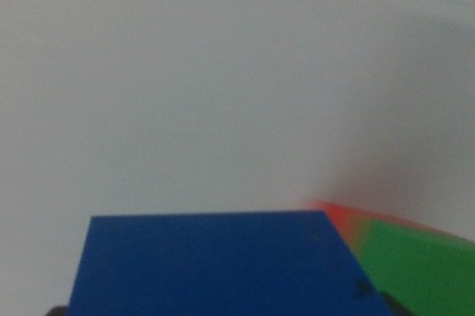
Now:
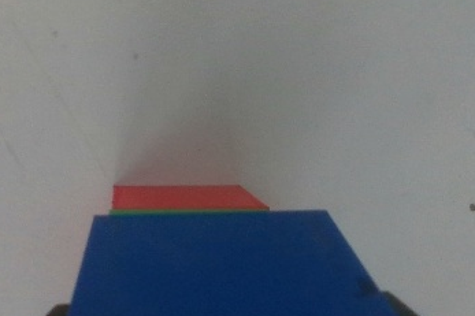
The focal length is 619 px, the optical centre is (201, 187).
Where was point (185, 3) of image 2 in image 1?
[401, 76]
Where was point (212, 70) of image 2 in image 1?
[408, 129]
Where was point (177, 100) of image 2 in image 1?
[378, 146]
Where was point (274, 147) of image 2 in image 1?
[438, 196]
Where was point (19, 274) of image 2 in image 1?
hidden
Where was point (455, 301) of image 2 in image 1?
out of view
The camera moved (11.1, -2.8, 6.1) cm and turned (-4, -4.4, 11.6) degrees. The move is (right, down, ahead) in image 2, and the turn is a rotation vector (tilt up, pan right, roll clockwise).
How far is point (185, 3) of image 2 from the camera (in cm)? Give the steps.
In image 1: (401, 76)
Lens distortion: small
Without the rotation = (401, 76) rotated by (4, 4.4, -11.6) degrees = (426, -18)
Parallax in x = 426 - 185 = 241 px
Pixels from centre = 426 - 201 = 225 px
Depth = (focal length · move right - pixels from centre · move ahead) / parallax = (619 · 11.1 - 225 · 6.1) / 241 = (6870.9 - 1372.5) / 241 = 5498.4 / 241 = 22.8 cm
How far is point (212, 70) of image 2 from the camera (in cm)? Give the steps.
In image 1: (408, 129)
Lens distortion: small
Without the rotation = (408, 129) rotated by (4, 4.4, -11.6) degrees = (444, 36)
Parallax in x = 444 - 212 = 232 px
Pixels from centre = 444 - 201 = 243 px
Depth = (focal length · move right - pixels from centre · move ahead) / parallax = (619 · 11.1 - 243 · 6.1) / 232 = (6870.9 - 1482.3) / 232 = 5388.6 / 232 = 23.2 cm
